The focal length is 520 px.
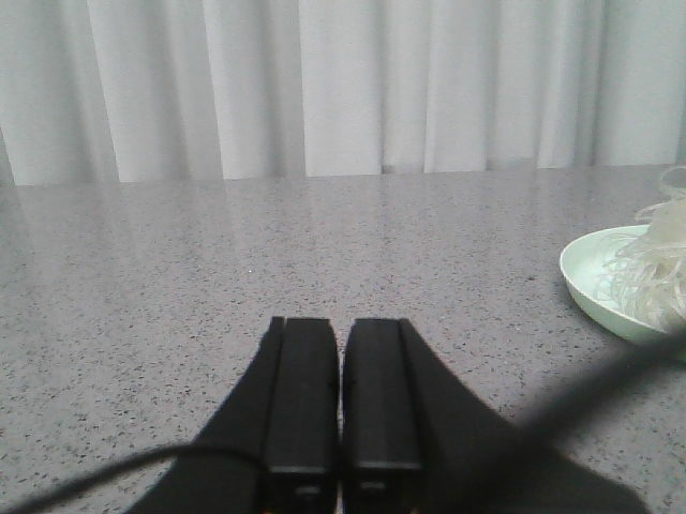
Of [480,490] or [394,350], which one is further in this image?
[394,350]

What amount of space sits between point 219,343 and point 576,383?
196 mm

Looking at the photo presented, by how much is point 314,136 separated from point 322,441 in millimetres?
646

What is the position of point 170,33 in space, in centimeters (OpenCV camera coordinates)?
(-22.8, -26.3, 69.7)

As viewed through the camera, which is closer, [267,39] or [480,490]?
[480,490]

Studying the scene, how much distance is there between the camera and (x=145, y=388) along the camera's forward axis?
27.6 cm

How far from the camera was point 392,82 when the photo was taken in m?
0.687

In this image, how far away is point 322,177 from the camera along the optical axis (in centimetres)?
71.8

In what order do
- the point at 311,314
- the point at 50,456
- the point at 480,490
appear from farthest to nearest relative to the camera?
the point at 311,314 > the point at 50,456 > the point at 480,490

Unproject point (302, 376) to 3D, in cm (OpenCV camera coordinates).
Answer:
(-0.7, 2.5, 9.2)

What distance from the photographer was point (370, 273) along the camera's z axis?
15.69 inches

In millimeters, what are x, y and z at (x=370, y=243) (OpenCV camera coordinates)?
(23, 9, 461)

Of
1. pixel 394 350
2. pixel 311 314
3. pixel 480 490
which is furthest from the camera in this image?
pixel 311 314

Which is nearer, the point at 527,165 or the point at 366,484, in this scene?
the point at 366,484

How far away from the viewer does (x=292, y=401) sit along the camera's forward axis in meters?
0.085

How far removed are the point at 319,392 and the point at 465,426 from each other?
2.5cm

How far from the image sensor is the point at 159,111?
2.389 ft

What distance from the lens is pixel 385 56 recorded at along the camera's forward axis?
67.1 cm

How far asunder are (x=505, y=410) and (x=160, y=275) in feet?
0.945

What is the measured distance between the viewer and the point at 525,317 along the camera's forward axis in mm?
322

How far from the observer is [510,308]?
1.094 ft

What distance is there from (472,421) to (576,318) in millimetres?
271

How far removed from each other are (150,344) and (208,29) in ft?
1.563
